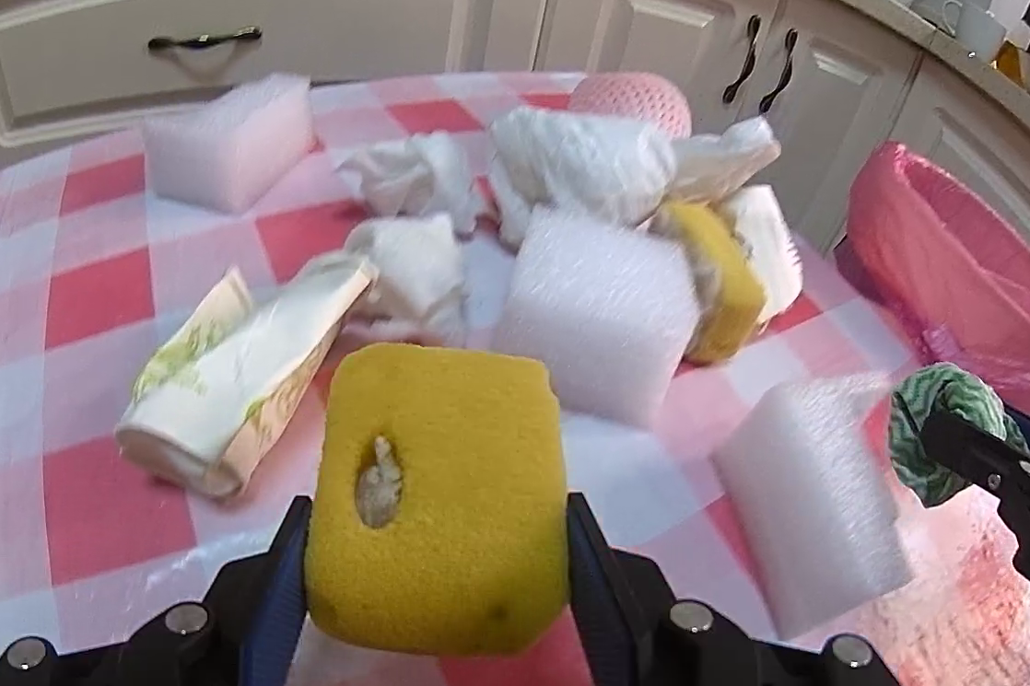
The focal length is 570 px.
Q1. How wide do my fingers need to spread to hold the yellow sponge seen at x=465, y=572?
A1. That'd be about 5.1cm.

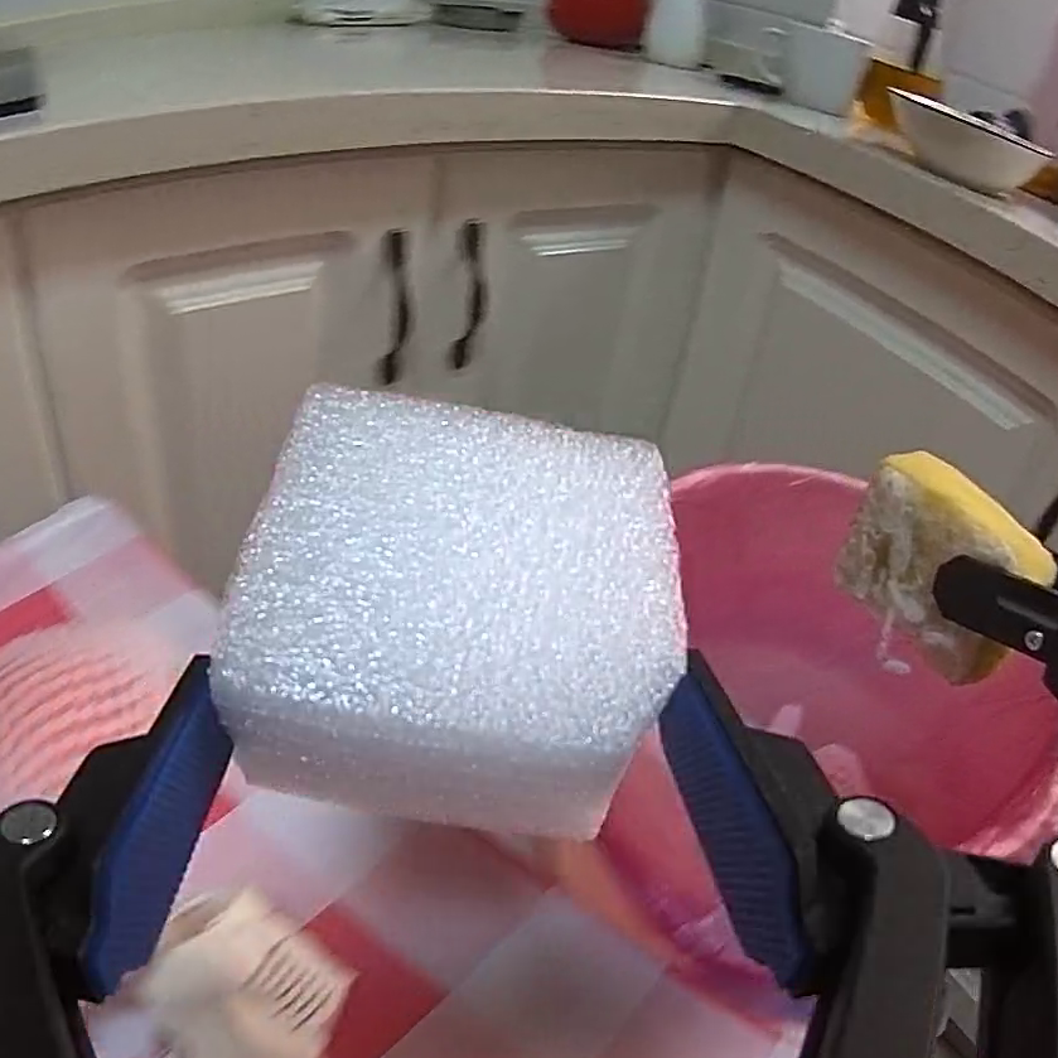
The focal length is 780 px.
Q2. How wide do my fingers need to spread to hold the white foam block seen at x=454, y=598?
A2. That'd be about 6.8cm.

